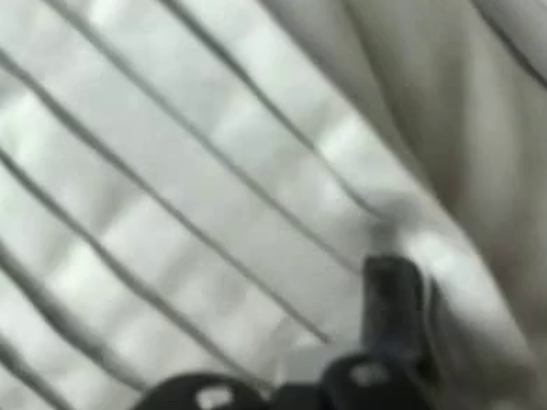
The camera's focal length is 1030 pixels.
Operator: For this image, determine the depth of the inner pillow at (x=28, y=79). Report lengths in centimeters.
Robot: approx. 18.9cm
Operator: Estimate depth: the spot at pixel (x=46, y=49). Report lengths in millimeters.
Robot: approx. 188mm
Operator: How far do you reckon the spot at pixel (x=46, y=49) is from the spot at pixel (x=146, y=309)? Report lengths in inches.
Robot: approx. 2.0in
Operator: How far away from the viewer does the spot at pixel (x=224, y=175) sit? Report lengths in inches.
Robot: approx. 7.2in
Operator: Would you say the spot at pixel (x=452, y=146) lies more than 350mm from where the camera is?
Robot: no
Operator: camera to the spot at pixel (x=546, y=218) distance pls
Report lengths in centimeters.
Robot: approx. 19.6cm
